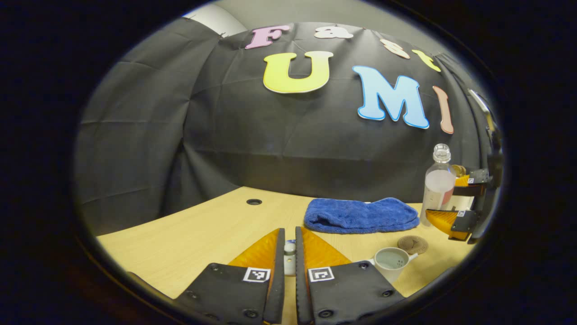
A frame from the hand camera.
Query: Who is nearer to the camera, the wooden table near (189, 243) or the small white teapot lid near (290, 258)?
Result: The small white teapot lid.
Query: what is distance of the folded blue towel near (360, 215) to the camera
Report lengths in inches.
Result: 13.8 inches.
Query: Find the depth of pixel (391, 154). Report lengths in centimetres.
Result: 48.7 centimetres.
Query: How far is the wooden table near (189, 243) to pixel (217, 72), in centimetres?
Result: 85.8 centimetres.
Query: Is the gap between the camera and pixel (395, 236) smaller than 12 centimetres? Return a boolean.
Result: False
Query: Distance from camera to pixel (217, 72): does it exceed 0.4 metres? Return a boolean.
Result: True
